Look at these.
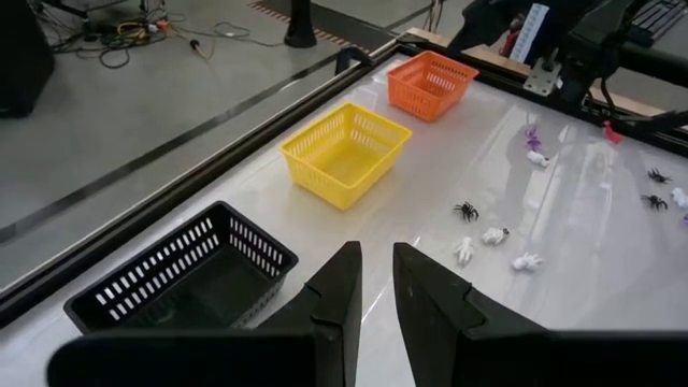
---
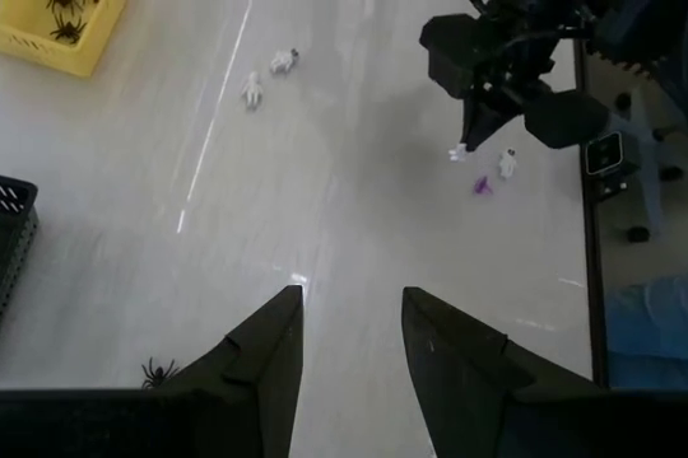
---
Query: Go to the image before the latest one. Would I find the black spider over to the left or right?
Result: right
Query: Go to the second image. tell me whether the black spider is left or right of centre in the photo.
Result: left
